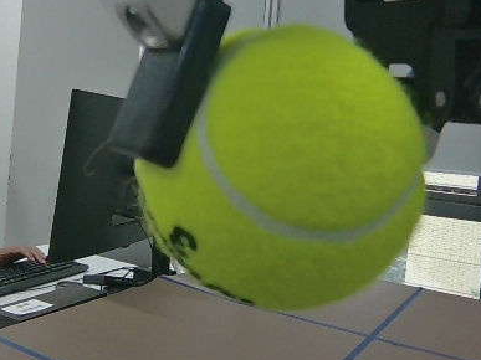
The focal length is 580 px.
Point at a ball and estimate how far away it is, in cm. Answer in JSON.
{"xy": [288, 201], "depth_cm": 11.0}
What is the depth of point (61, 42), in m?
2.567
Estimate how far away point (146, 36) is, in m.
0.122
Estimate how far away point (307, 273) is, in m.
0.128
